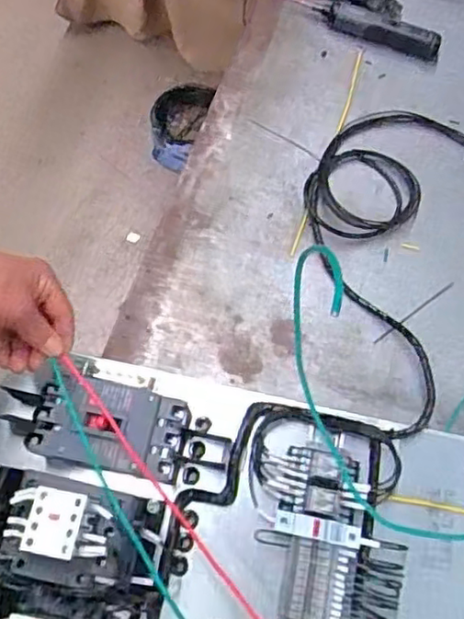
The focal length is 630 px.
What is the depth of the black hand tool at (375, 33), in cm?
86.6
